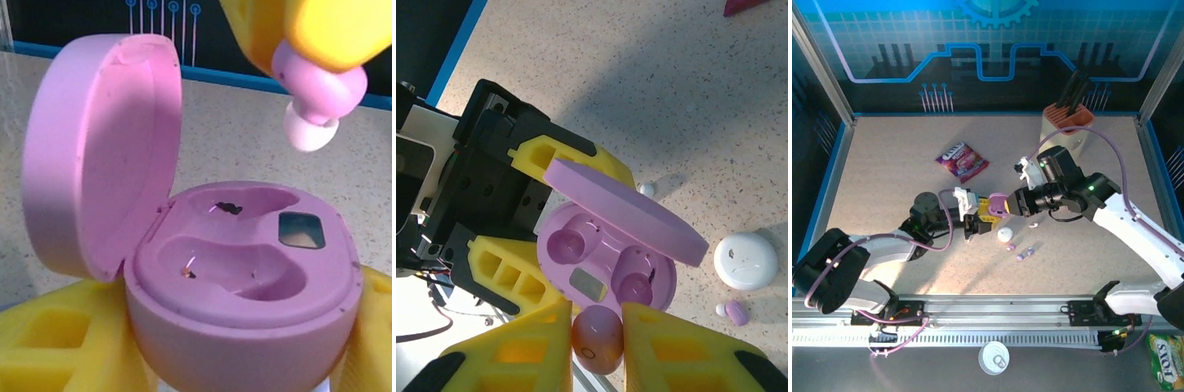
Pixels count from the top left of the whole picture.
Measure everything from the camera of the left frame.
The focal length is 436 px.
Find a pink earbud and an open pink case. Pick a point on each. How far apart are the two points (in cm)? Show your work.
Pink earbud: pixel (319, 95), depth ≈ 8.3 cm
Open pink case: pixel (238, 279), depth ≈ 7.3 cm
Gap across the image ≈ 3.5 cm
Depth gap = 8.3 - 7.3 = 1.0 cm
Total distance = sqrt(gap across the image^2 + depth gap^2) = sqrt(3.5^2 + 1.0^2) = 3.6 cm
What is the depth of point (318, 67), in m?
0.082
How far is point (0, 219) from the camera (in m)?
0.371
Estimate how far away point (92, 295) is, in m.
0.071
